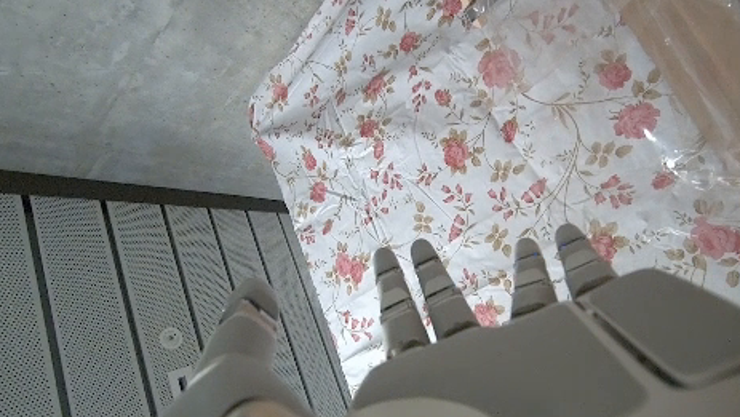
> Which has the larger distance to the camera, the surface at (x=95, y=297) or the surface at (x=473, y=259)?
The surface at (x=95, y=297)
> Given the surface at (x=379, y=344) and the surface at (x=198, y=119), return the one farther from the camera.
The surface at (x=198, y=119)
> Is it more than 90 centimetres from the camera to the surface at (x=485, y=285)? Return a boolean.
False
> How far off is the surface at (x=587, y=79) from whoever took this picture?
About 62.8 centimetres
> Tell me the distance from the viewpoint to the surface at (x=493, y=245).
About 70.4 centimetres
